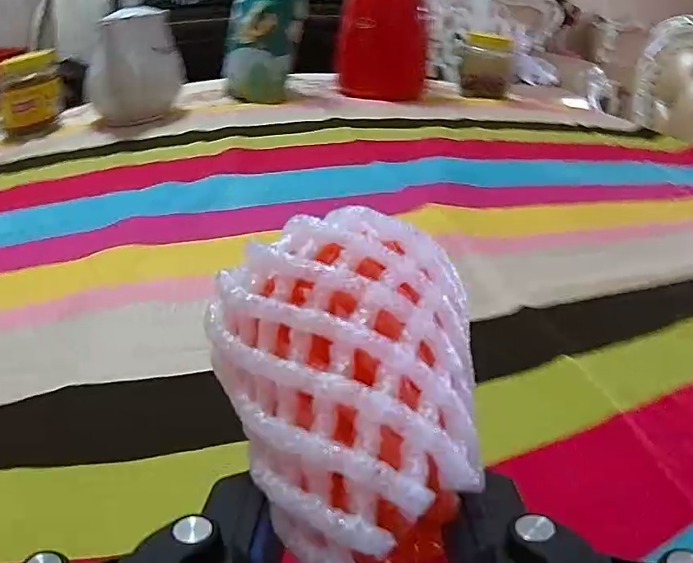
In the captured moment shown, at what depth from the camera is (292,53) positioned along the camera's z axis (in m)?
0.652

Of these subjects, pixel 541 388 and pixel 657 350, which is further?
pixel 657 350

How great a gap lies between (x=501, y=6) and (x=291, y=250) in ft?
11.468

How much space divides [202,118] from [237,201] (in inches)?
10.37

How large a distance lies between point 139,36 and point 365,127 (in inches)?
11.48

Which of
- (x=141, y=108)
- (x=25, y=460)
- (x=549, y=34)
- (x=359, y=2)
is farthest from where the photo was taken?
(x=549, y=34)

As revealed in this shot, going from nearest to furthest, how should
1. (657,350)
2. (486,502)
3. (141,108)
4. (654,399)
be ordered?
(486,502) < (654,399) < (657,350) < (141,108)

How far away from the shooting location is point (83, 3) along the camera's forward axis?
192.3 centimetres

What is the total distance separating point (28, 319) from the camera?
0.248 metres

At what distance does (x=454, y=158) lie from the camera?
19.62 inches

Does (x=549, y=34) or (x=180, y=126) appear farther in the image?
(x=549, y=34)

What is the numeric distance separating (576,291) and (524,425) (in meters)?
0.131

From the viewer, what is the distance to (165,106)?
0.573m

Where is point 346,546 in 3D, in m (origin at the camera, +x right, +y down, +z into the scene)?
(0.000, 0.046, 0.080)

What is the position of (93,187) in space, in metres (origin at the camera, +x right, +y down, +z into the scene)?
(-0.224, -0.086, 0.405)

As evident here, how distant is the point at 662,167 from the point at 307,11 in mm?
2062

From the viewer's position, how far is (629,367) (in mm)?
241

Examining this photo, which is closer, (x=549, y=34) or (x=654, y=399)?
(x=654, y=399)

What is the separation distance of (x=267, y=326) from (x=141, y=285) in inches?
8.59

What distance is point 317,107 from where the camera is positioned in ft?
2.087

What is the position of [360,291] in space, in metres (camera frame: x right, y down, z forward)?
(0.002, 0.002, 0.091)

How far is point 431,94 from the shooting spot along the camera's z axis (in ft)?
2.503

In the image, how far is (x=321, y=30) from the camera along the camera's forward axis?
2.209 m
